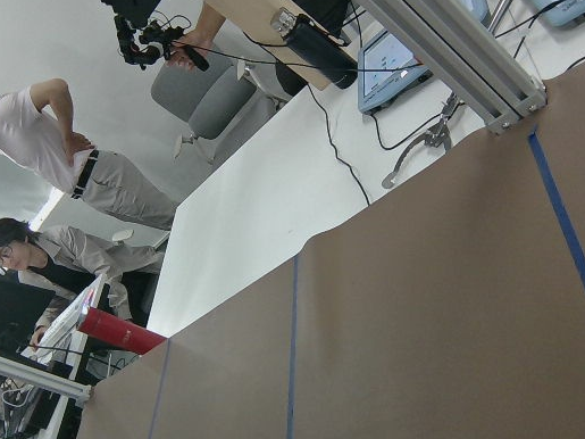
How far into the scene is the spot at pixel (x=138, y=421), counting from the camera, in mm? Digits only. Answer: 1024
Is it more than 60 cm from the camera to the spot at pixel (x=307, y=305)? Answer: Yes
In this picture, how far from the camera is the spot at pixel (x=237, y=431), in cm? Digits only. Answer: 75
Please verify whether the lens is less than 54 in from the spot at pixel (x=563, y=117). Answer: Yes
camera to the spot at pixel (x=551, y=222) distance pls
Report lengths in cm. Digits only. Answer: 52
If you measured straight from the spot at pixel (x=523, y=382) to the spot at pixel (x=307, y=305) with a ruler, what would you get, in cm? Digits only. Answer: 35
